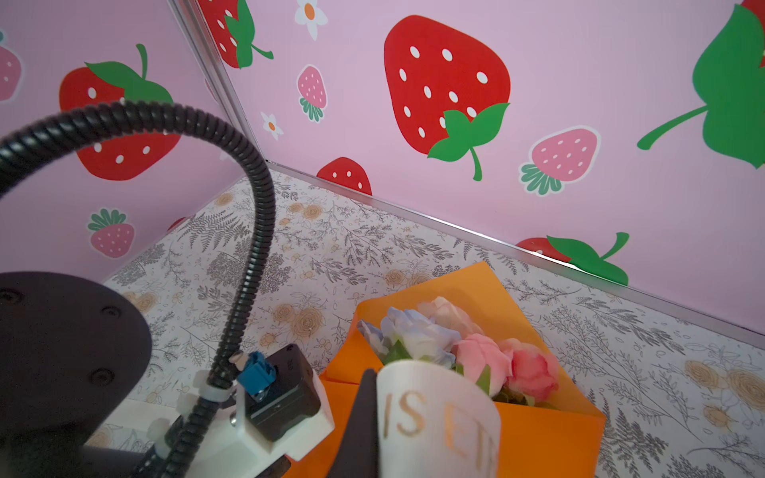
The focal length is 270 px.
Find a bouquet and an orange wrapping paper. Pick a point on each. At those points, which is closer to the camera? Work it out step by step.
Bouquet: pixel (434, 334), depth: about 27.3 cm
Orange wrapping paper: pixel (554, 433), depth: about 23.2 cm
Compare the depths: 23.2 < 27.3
Closer to the camera: orange wrapping paper
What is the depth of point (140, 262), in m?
0.491
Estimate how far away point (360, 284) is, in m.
0.414
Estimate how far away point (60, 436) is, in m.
0.082
